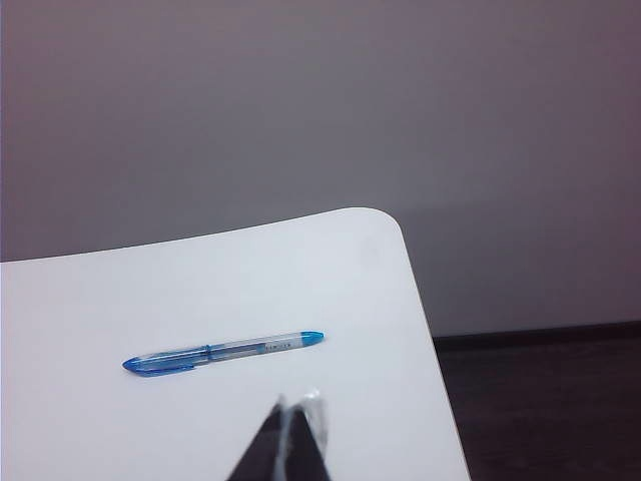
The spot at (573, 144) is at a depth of 0.783 m.
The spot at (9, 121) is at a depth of 0.738 m.
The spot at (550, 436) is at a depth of 1.012 m.
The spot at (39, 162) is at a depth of 0.788 m.
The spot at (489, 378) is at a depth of 1.136 m.
